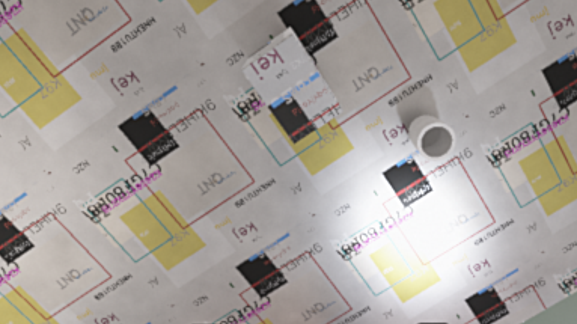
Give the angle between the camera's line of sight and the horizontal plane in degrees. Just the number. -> 74
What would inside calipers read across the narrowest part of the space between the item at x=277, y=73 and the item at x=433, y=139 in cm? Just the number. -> 7.6
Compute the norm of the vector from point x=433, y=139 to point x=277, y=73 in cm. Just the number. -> 17.7
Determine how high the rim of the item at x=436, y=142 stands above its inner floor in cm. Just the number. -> 3.2
